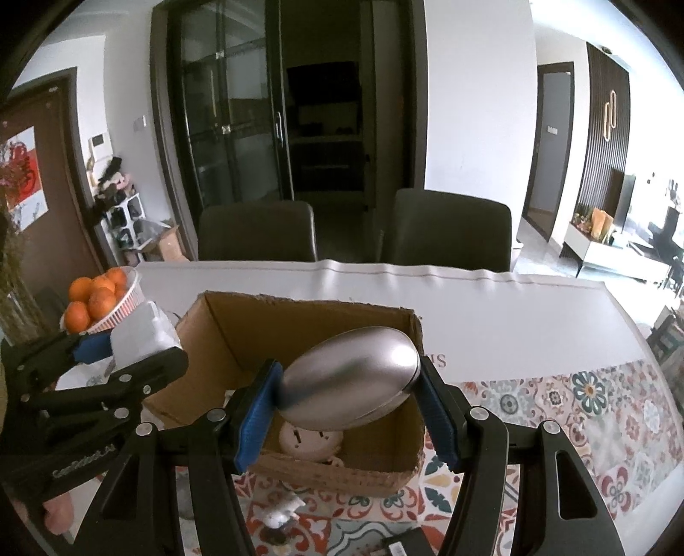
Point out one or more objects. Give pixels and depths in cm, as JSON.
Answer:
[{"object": "open cardboard box", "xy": [240, 329], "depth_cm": 29.3}, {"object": "grey metal oval case", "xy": [350, 385], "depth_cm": 9.0}]

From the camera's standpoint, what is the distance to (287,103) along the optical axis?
1.212 m

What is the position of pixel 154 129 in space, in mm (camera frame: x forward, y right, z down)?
(1076, -1204, -1038)

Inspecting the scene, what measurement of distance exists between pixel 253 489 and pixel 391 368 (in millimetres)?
268

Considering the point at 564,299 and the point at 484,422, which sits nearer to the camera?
the point at 484,422

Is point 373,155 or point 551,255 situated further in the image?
point 551,255

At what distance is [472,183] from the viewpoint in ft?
3.830

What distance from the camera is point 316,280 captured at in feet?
1.775

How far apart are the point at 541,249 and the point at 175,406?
2980 mm

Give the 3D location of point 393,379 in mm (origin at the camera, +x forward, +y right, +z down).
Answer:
(92, 17, 31)

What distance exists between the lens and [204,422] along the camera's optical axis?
0.226 feet

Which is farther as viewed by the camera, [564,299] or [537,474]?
[564,299]

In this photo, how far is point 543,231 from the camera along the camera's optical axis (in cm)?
244.9

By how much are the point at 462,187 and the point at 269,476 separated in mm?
1398

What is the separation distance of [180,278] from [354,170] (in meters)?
1.245

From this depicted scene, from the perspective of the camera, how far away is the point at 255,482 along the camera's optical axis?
0.236 m

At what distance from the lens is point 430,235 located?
69.6 cm

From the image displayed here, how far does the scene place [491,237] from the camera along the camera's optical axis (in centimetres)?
65.2
